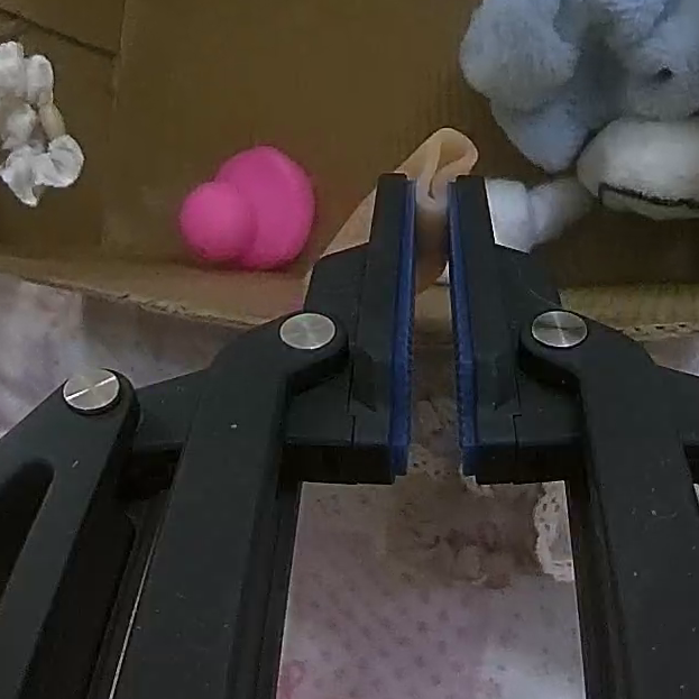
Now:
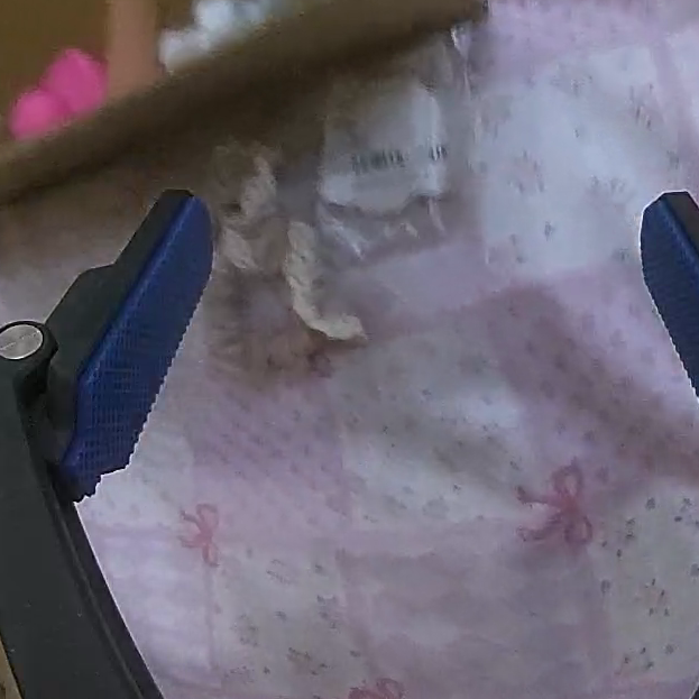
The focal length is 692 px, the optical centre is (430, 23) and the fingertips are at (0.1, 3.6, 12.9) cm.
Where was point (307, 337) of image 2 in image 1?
[503, 556]
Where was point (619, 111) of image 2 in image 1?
out of view
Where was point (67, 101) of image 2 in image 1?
[259, 216]
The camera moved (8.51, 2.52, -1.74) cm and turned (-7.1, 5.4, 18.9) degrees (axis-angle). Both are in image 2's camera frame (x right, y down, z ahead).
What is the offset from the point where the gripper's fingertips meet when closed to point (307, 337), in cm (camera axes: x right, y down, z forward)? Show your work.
Match in image 1: (503, 556)
Lens distortion: too large to triangulate
Estimated depth ≈ 18.6 cm
Right of the camera ≈ -3.6 cm
Down from the camera ≈ 9.2 cm
From the fingertips = (right, down, depth) - fingertips = (-3.6, 9.2, 18.6) - (0.1, 3.6, 12.9) = (-3.7, 5.6, 5.7) cm
Between the fingers? no
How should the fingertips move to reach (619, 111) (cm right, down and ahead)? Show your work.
Match in image 1: out of view, so can't triangulate
Estimated depth ≈ 17.5 cm
Right of the camera ≈ 5.0 cm
Down from the camera ≈ 2.3 cm
From the fingertips = (right, down, depth) - fingertips = (5.0, 2.3, 17.5) - (0.1, 3.6, 12.9) = (4.9, -1.3, 4.6) cm
Between the fingers? no
